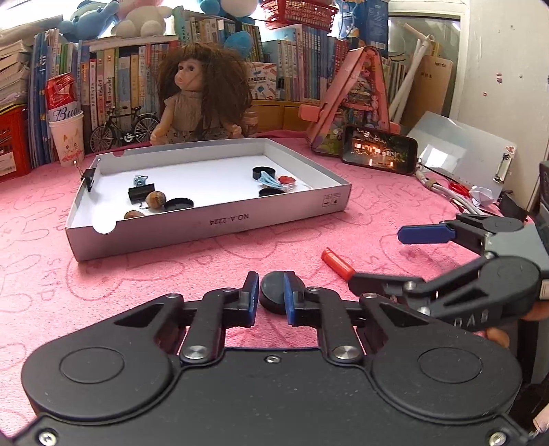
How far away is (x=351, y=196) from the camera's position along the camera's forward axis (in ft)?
1.16

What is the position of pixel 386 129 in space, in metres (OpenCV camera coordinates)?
(0.242, -0.185, 0.485)

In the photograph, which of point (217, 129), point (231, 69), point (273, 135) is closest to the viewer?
point (231, 69)

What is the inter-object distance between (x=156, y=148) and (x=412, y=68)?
2.593 ft

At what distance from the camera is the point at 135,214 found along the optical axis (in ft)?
0.73

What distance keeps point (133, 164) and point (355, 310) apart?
0.39 meters

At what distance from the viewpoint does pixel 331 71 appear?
69.0 cm

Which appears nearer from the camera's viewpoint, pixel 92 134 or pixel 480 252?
pixel 480 252

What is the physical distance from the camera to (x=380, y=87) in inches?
17.56

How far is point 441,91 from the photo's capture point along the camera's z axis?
61.2cm

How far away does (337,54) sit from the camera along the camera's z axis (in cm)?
66.3

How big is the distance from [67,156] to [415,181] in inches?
27.41

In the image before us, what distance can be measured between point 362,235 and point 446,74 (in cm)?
71.3

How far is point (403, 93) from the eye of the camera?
0.67 meters

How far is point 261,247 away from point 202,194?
0.401ft

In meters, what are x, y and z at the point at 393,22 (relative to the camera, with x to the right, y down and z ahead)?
(0.486, -0.785, 0.725)

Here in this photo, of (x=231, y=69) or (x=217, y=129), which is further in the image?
(x=217, y=129)

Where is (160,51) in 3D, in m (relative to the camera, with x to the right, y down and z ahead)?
(-0.253, -0.371, 0.447)

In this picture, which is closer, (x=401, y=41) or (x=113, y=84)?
(x=113, y=84)

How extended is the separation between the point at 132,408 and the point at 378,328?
0.07 m

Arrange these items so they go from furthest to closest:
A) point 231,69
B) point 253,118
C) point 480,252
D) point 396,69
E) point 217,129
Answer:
1. point 396,69
2. point 253,118
3. point 217,129
4. point 231,69
5. point 480,252

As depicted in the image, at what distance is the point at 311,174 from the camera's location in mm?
362

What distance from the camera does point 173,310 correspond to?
0.275 feet
